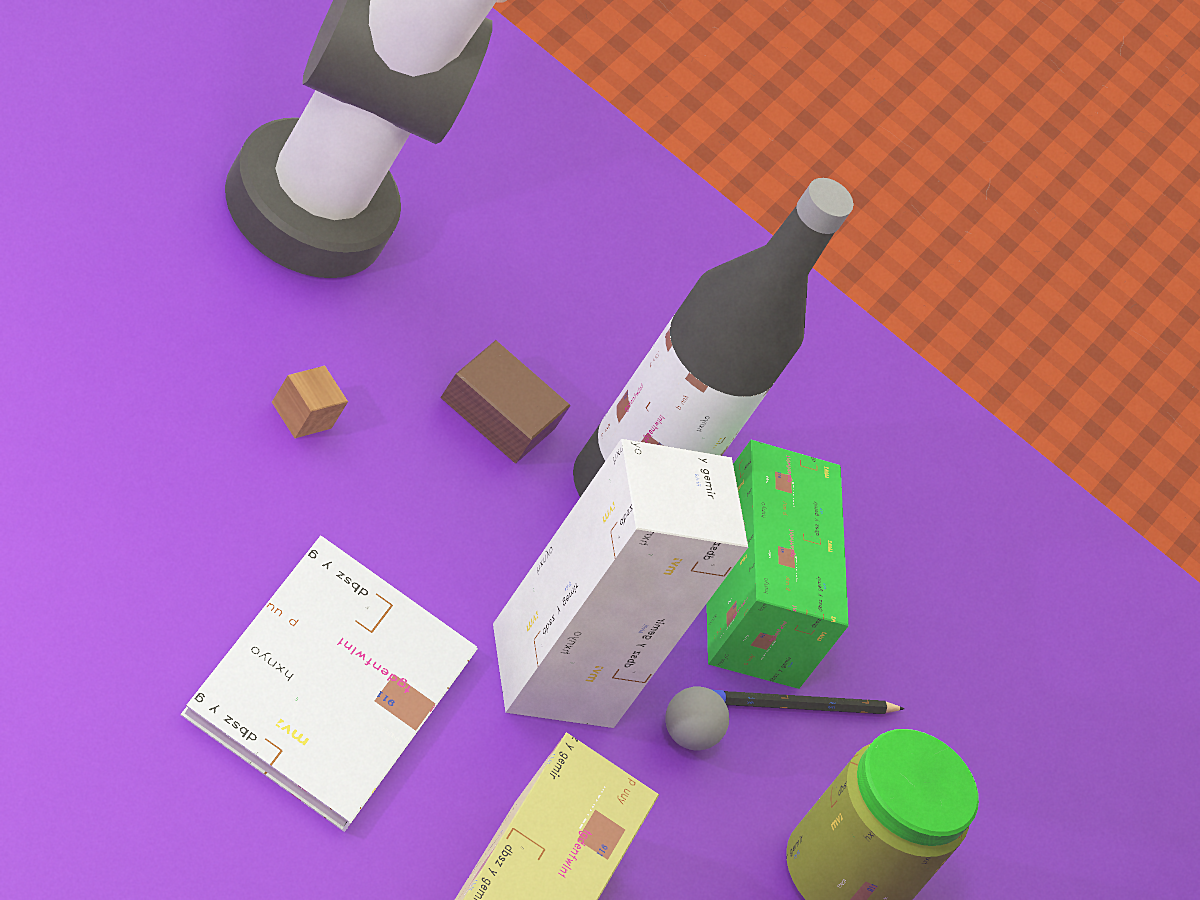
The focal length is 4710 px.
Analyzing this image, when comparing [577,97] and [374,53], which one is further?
[577,97]

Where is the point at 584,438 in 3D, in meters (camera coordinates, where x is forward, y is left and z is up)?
(3.067, 0.010, 0.007)

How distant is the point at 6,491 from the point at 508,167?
1.676 ft

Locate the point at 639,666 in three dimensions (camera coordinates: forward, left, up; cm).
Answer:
(287.4, -2.4, -13.2)

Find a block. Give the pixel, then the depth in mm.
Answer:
(505,401), 3017 mm

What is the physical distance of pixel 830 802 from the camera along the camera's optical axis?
9.415 feet

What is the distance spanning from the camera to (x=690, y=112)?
4508 millimetres

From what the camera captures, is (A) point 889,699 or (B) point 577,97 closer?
(A) point 889,699

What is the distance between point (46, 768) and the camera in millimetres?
2724

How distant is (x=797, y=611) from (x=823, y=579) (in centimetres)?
3.7

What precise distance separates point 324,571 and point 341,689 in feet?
0.29

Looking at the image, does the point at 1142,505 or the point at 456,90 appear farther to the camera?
the point at 1142,505

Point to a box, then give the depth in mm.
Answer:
(619, 583), 2801 mm

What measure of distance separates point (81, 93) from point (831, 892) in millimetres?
719

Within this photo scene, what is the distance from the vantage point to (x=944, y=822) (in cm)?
283.9

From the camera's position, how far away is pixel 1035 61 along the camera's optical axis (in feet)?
15.67

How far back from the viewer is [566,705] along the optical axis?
2.90 m

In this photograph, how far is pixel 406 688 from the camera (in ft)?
9.38

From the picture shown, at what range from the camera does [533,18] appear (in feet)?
14.75
